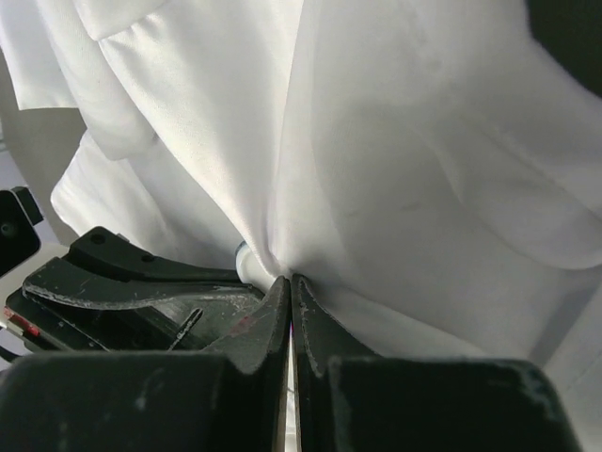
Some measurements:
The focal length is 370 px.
[request] Compute the depth of the surface at (284, 351) in camera coordinates.
(a) 118mm (b) 76mm (c) 49mm
[reply] (b) 76mm
[request] Quick one: depth of the surface at (501, 88)?
(a) 120mm (b) 75mm (c) 189mm (d) 300mm
[reply] (b) 75mm
[request] Does the camera see the surface at (227, 302) from a shorter distance than the surface at (156, 194)?
(a) No (b) Yes
[reply] (b) Yes
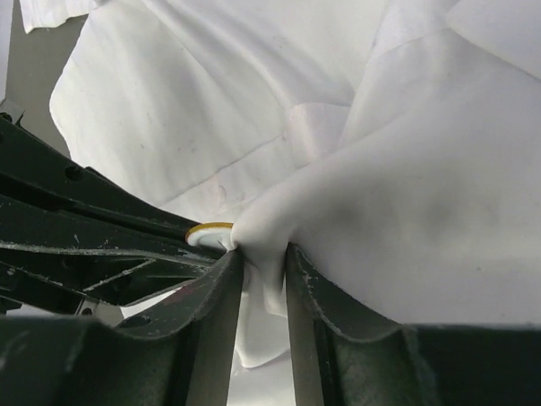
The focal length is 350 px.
[request] Compute the depth of the surface at (479, 194) in camera coordinates.
(a) 138mm (b) 67mm
[reply] (a) 138mm
[request] Quick one: depth of the surface at (338, 73)?
(a) 162mm (b) 97mm
[reply] (a) 162mm
[request] Does the camera see the surface at (485, 254) from a shorter distance than the surface at (245, 5)?
(a) No (b) Yes
[reply] (b) Yes
